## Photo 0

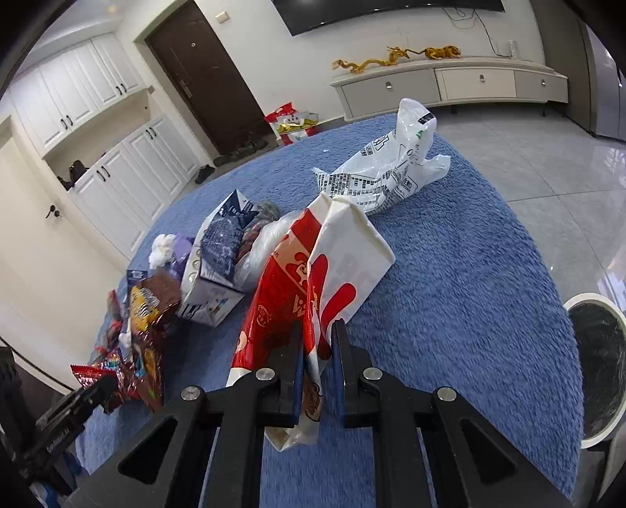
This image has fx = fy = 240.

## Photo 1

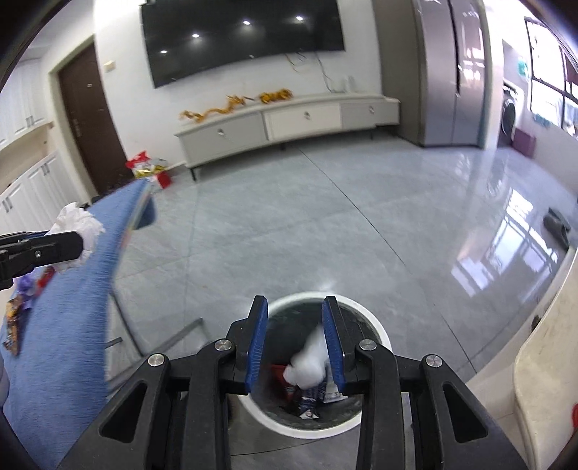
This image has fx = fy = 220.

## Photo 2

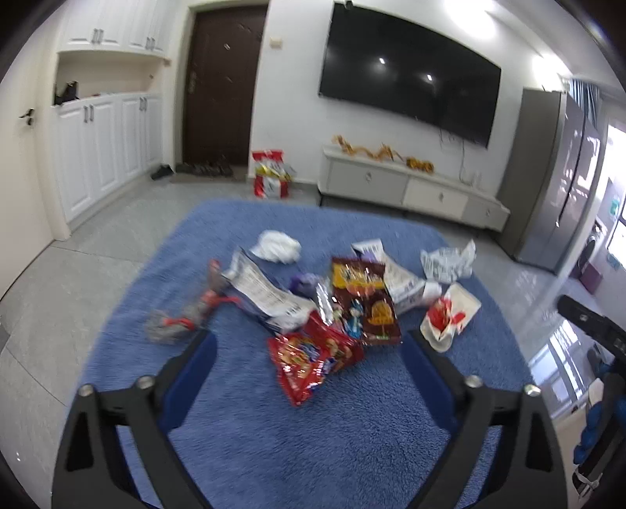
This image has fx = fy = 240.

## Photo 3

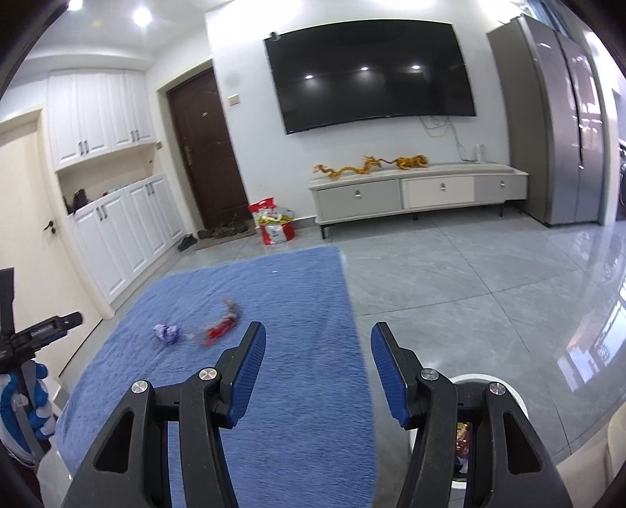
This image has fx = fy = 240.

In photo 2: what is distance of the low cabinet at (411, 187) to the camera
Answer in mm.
~1609 millimeters
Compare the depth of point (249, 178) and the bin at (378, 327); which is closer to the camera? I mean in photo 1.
the bin at (378, 327)
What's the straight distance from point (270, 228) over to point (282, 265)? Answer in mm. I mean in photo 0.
~66 millimeters
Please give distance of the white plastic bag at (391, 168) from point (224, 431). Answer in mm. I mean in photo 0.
~180 millimeters
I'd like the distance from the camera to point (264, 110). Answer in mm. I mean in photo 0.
~1507 millimeters
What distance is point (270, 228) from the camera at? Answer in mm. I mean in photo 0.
~169 millimeters
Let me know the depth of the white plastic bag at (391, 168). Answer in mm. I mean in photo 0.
~162 millimeters
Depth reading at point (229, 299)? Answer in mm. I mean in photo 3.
~445 millimeters
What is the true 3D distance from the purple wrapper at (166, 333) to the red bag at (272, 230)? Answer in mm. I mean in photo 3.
~1566 millimeters
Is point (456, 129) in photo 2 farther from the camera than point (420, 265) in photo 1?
yes
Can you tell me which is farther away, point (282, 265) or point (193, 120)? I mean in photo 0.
point (193, 120)
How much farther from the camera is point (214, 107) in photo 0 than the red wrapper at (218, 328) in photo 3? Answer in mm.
1636 millimeters
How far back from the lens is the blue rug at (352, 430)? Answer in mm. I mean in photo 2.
~173 millimeters
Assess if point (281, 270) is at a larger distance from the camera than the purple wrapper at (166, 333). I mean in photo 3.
yes
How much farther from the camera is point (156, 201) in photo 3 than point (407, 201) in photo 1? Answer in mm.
1172 millimeters
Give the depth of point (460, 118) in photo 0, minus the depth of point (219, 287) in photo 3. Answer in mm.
624 millimeters
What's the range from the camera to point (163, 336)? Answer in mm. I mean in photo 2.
~205 millimeters
